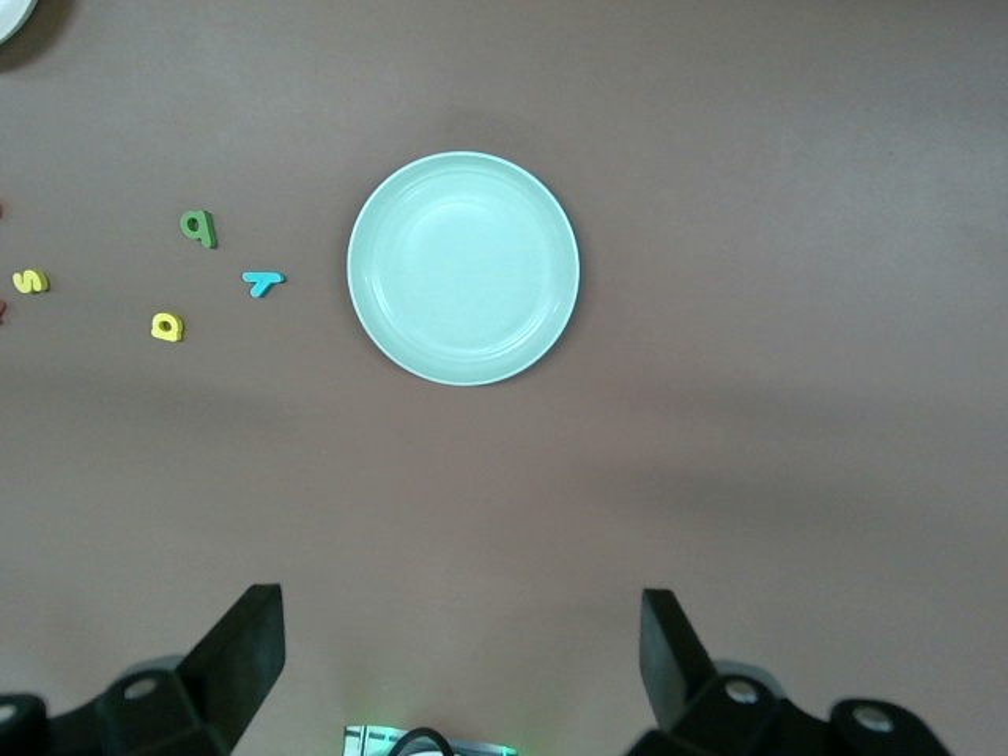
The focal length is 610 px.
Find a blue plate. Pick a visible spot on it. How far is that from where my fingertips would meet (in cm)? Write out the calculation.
Where the fingertips would meet: at (467, 602), depth ≈ 16.4 cm
Blue plate: at (463, 268), depth ≈ 54.1 cm
Forward = object depth − fingertip depth = 54.1 − 16.4 = 37.7 cm
Right of the fingertips ≈ -2.8 cm
Down from the fingertips ≈ -15.9 cm
Straight-line distance = √(forward² + right² + down²) = √(37.7² + (-2.8)² + (-15.9)²) = 41.0 cm
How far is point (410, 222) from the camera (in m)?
0.530
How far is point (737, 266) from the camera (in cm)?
53.8
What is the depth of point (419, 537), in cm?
61.4
